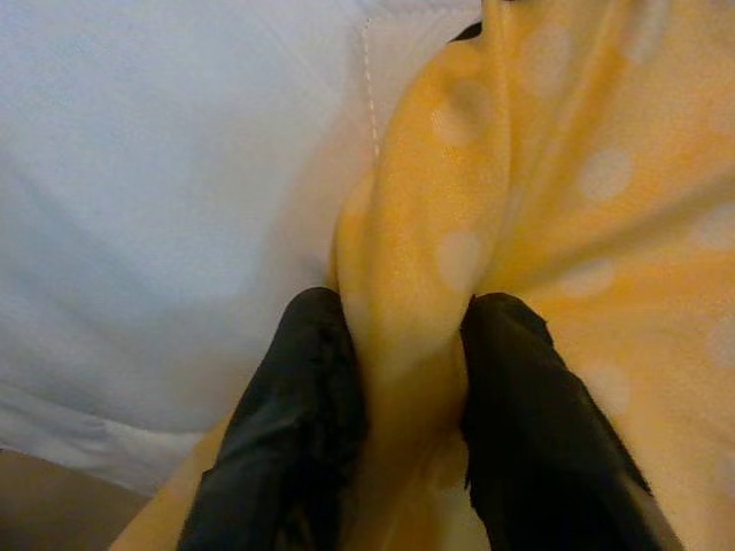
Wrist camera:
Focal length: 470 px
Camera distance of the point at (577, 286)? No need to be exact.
10 cm
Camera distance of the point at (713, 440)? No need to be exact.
10 cm
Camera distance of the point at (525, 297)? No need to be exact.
9 cm
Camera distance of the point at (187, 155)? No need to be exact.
9 cm
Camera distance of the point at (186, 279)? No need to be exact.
10 cm
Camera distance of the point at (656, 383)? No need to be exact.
10 cm
